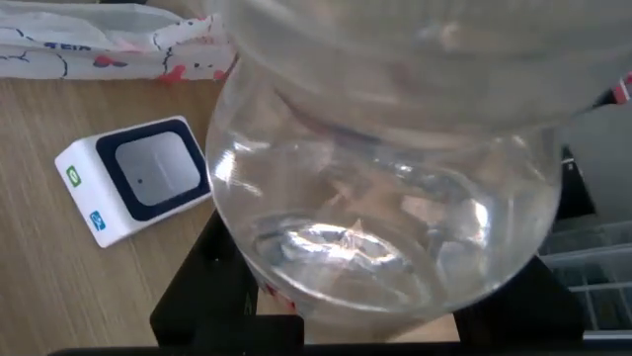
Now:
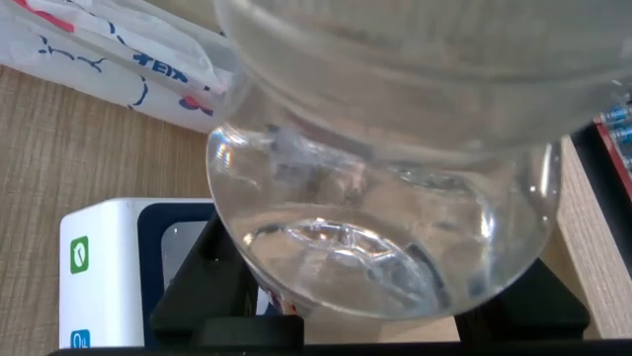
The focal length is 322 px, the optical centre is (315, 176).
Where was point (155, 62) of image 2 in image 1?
[61, 44]
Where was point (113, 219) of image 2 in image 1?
[83, 153]
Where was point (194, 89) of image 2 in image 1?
[98, 52]
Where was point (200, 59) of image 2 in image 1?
[91, 31]
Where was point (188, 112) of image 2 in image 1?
[103, 69]
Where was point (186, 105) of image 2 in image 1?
[99, 65]
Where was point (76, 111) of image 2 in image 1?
[27, 91]
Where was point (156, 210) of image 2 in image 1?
[104, 141]
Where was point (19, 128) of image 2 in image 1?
out of view
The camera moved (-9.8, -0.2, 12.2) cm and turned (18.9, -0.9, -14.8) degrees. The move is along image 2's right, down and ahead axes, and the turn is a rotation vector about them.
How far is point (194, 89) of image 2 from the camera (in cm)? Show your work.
Match in image 1: (98, 52)
Lens distortion: small
Without the rotation = (98, 52) rotated by (-18.9, 0.9, 14.8) degrees = (146, 119)
Parallax in x = 146 - 194 = -48 px
Pixels from centre = 146 - 315 = -169 px
Depth = (focal length · move right - pixels from centre · move ahead) / parallax = (322 · (-9.8) - (-169) · 12.2) / (-48) = (-3155.6 - (-2061.8)) / (-48) = -1093.8 / (-48) = 22.8 cm
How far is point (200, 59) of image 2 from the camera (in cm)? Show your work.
Match in image 1: (91, 31)
Lens distortion: small
Without the rotation = (91, 31) rotated by (-18.9, 0.9, 14.8) degrees = (148, 101)
Parallax in x = 148 - 200 = -52 px
Pixels from centre = 148 - 315 = -167 px
Depth = (focal length · move right - pixels from centre · move ahead) / parallax = (322 · (-9.8) - (-167) · 12.2) / (-52) = (-3155.6 - (-2037.4)) / (-52) = -1118.2 / (-52) = 21.5 cm
